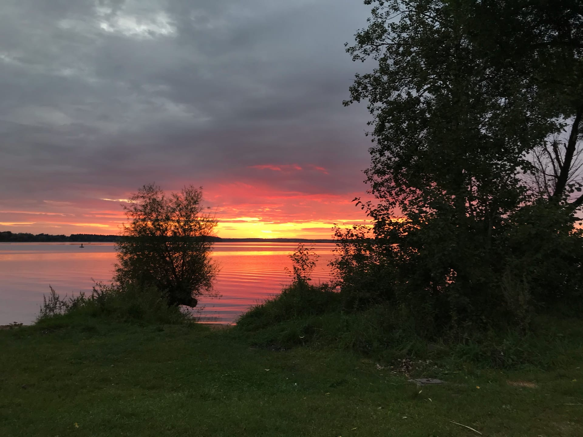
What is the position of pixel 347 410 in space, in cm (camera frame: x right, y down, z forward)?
(82, 280, 581)

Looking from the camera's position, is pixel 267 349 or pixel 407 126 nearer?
pixel 267 349

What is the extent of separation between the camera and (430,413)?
5680mm

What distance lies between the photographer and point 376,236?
441 inches

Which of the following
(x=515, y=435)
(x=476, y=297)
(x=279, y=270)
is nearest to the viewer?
(x=515, y=435)

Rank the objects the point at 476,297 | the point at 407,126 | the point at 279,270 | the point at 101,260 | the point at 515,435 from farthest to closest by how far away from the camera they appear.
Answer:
1. the point at 101,260
2. the point at 279,270
3. the point at 407,126
4. the point at 476,297
5. the point at 515,435

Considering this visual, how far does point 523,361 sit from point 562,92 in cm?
863

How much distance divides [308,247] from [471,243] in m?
6.41

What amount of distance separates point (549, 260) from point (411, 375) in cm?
502

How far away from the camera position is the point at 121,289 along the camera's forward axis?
55.8 feet

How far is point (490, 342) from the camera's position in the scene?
8.43 m

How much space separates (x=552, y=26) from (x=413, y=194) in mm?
7237

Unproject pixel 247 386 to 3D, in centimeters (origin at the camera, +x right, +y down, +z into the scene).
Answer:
(-79, 302, 716)

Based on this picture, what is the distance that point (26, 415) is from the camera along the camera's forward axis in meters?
5.55

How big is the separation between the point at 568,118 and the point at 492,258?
8.13m

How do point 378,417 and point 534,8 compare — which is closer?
point 378,417

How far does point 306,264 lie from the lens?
14.8m

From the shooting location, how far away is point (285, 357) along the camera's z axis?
9391 mm

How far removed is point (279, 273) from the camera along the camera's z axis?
159ft

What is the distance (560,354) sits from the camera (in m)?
8.02

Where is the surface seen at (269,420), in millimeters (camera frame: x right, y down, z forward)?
(-303, 2747, 5410)

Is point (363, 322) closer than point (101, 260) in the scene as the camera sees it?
Yes

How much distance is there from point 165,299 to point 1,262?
2698 inches
